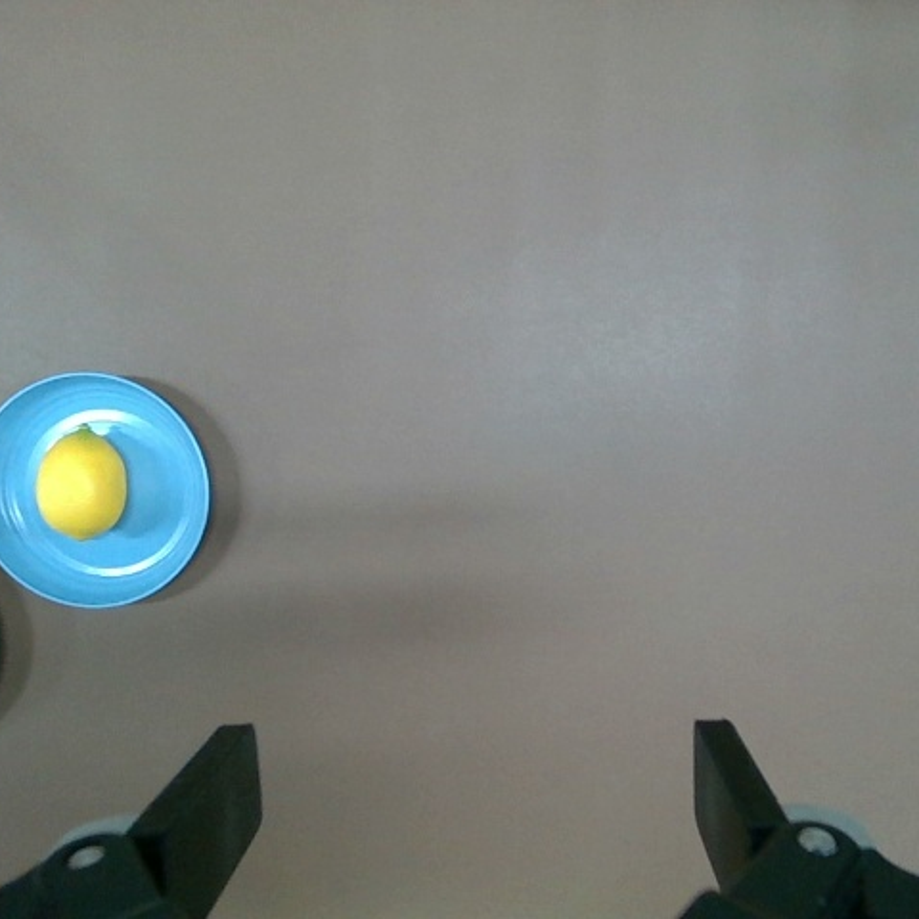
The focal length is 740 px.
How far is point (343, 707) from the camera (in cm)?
65.7
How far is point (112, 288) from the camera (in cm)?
62.8
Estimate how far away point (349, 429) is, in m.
0.638
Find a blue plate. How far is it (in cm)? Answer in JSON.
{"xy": [169, 548], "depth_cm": 63.5}
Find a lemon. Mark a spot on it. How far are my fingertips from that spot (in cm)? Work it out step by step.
Where the fingertips would meet: pixel (478, 732), depth: about 16.4 cm
Lemon: pixel (81, 483), depth: about 58.3 cm
Ahead = object depth - fingertip depth = 58.3 - 16.4 = 41.9 cm
Right of the fingertips: about -34.3 cm
Down from the fingertips: about -4.3 cm
Total distance = sqrt(ahead^2 + right^2 + down^2) = sqrt(41.9^2 + (-34.3)^2 + (-4.3)^2) = 54.3 cm
